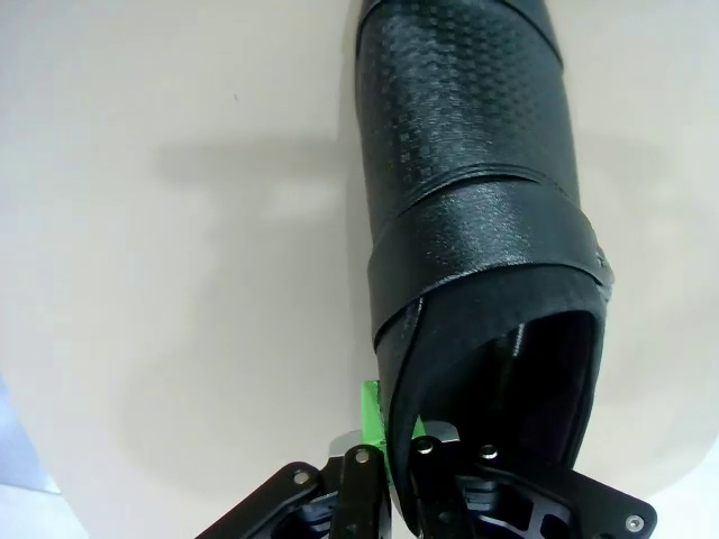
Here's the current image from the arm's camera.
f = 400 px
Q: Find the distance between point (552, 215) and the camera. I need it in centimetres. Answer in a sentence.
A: The distance between the lens and point (552, 215) is 9.9 centimetres.
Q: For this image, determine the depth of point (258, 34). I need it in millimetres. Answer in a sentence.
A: In camera coordinates, point (258, 34) has a depth of 137 millimetres.
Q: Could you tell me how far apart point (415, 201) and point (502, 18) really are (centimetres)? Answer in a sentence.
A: The estimated distance from point (502, 18) to point (415, 201) is 7.8 centimetres.
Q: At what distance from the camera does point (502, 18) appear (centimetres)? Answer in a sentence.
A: Relative to the camera, point (502, 18) sits at a depth of 11.2 centimetres.
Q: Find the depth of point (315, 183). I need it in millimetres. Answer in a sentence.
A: From the lens, point (315, 183) is about 162 millimetres away.
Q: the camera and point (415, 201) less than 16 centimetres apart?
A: Yes
